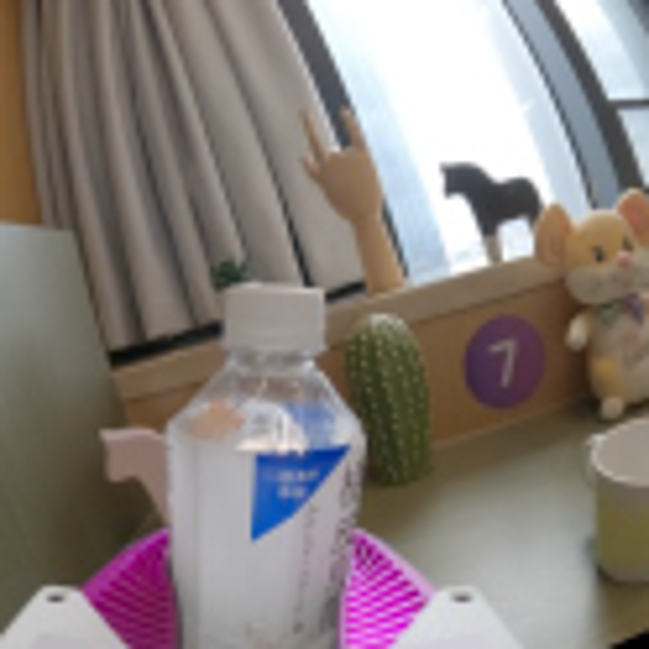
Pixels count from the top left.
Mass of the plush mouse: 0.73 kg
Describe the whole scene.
A clear bottle with a white cap and a blue label is close to the camera, by a bright pink slatted basket, with two white gripper tips at the bottom edge. Behind it on a greenish-grey surface are a green cactus ornament, a plush mouse and a cup. A wooden hand and a dark horse figure stand on the ledge by the window, next to grey curtains.
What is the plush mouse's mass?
The plush mouse has a mass of 0.73 kg.
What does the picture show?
A clear plastic bottle with a white cap stands in front of a bright pink basket, with a cactus ornament, a plush mouse and other items behind it near a window.
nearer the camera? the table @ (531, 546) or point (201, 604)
point (201, 604)
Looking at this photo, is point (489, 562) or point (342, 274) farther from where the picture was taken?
point (342, 274)
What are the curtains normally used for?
Covering the window to block light
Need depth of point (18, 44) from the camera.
84.9 centimetres
